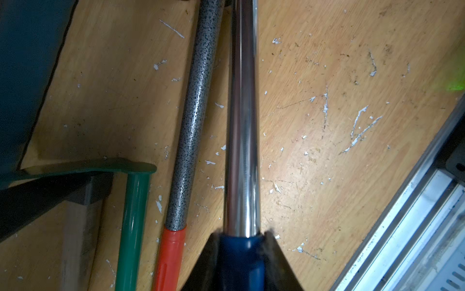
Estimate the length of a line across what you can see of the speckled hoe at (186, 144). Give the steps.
True size: about 2.0 cm
Opposite edges: (178, 143), (198, 147)
Apparent size = sqrt((198 - 178)^2 + (147 - 143)^2) = 20 px
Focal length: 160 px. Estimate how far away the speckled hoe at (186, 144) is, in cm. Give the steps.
Depth = focal length * true size / apparent size = 160 * 2.0 / 20 = 16.0 cm
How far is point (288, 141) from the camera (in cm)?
18.7
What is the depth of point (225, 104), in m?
0.18
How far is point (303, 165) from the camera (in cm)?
19.0
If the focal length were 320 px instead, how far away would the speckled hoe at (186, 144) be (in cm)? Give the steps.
Depth = focal length * true size / apparent size = 320 * 2.0 / 20 = 32.0 cm
